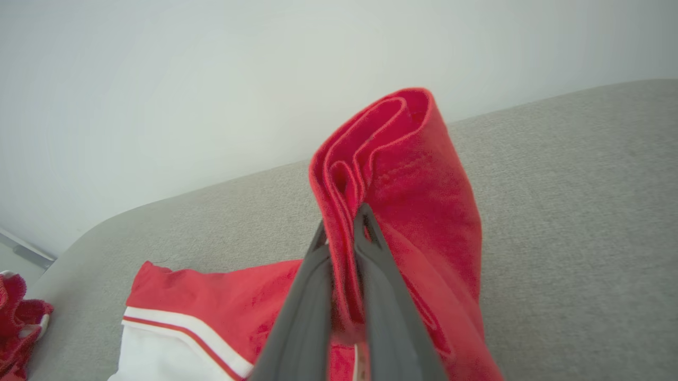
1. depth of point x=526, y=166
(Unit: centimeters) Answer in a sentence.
Point x=526, y=166 has a depth from the camera of 22.1 cm.
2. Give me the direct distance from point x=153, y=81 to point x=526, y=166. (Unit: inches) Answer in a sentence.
The segment joining point x=153, y=81 and point x=526, y=166 has a length of 21.6 in.
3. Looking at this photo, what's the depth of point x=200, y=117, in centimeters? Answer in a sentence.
Point x=200, y=117 is at a depth of 47.9 cm.
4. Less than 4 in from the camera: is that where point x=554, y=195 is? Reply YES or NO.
NO
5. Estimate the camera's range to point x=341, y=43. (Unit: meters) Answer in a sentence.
Measured from the camera, point x=341, y=43 is 0.375 m away.
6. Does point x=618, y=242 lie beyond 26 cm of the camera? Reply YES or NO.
NO
